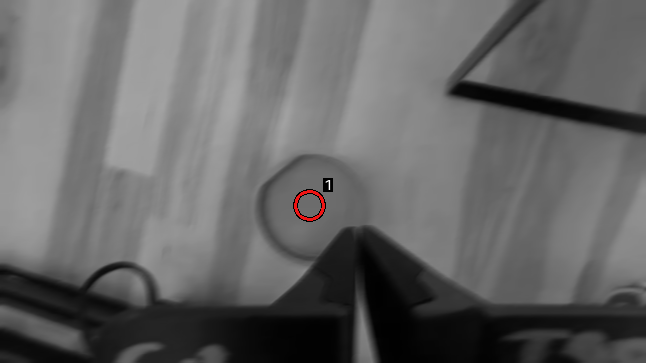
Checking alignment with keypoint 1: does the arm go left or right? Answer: left
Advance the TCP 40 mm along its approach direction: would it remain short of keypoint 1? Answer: yep
